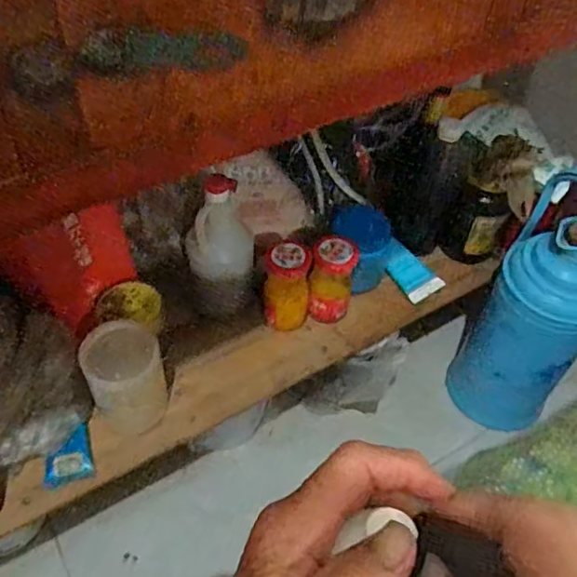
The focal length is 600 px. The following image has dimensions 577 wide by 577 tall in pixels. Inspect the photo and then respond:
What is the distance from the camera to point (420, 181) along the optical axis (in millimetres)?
880

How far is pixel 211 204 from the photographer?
0.718 m

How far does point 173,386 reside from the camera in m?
0.767

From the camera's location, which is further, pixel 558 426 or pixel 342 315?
pixel 342 315

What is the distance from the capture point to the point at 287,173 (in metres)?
0.914

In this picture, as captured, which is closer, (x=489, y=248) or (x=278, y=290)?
(x=278, y=290)

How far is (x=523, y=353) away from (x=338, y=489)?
662mm

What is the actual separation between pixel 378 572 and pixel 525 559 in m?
0.054

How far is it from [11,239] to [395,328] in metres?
0.514

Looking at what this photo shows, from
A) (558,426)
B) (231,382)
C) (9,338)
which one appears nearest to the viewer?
(558,426)

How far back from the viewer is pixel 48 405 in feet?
2.353

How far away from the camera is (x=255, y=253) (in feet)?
2.653

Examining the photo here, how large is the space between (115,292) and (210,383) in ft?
0.551

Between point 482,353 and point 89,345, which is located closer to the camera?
point 89,345

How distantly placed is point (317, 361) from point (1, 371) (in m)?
0.389

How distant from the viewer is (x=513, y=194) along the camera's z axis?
31.14 inches

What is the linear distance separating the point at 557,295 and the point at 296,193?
394 mm

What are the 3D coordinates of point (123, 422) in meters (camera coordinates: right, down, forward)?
(-0.197, 0.161, 0.718)

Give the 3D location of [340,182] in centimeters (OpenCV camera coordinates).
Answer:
(7.8, -15.9, 90.8)

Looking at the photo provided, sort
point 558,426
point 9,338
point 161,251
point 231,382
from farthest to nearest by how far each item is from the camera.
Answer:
1. point 161,251
2. point 231,382
3. point 9,338
4. point 558,426

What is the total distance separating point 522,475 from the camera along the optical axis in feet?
1.316

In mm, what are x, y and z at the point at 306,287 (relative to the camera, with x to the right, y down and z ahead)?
(24, -2, 794)

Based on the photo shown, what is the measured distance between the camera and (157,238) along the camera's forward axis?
843 millimetres
